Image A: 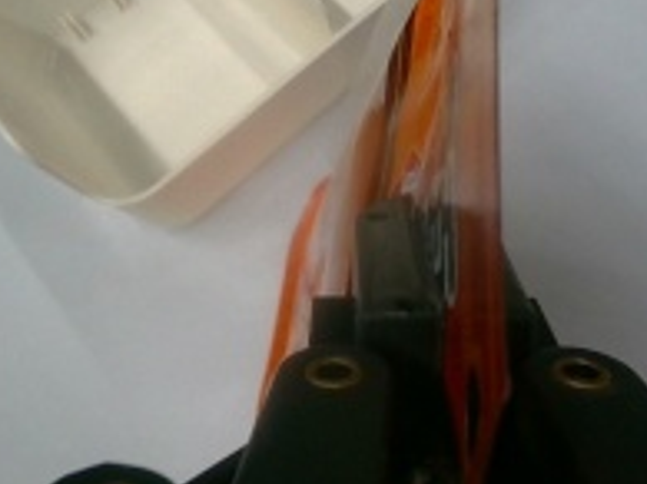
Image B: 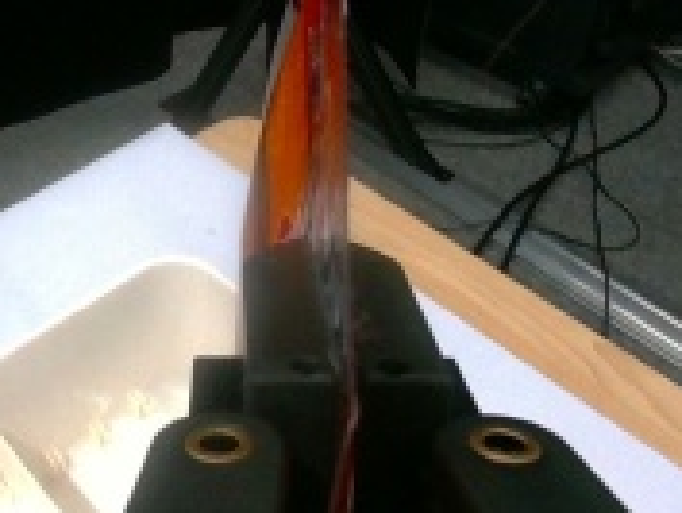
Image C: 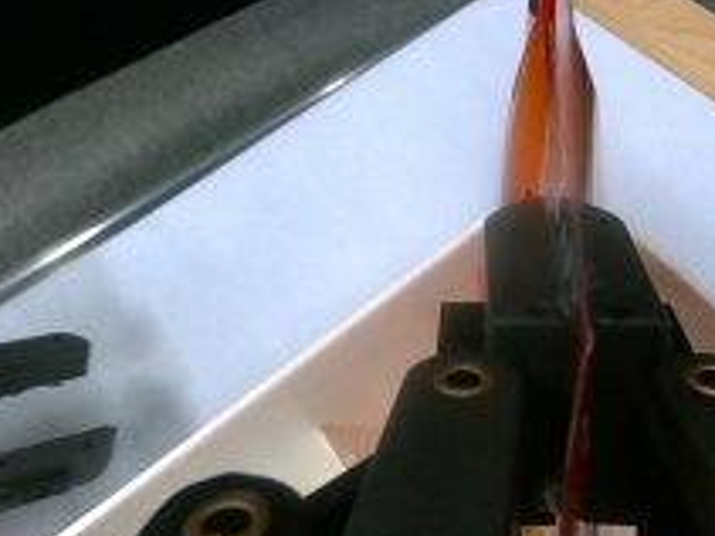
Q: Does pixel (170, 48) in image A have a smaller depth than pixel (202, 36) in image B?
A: yes
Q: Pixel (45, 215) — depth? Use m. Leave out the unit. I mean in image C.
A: 1.283
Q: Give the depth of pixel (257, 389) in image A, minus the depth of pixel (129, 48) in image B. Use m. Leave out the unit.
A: -1.171
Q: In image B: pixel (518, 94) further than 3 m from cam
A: no
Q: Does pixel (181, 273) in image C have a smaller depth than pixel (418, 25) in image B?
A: yes
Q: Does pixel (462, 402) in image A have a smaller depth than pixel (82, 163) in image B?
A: yes
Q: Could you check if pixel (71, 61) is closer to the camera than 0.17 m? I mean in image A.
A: no
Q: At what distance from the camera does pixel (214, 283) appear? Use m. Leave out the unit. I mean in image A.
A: 0.310
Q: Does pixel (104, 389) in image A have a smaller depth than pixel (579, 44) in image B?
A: yes
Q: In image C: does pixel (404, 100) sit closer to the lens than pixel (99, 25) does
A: yes
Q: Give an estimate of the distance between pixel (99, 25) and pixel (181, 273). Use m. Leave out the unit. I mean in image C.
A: 0.942
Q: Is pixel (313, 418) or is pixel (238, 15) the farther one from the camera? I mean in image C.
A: pixel (238, 15)
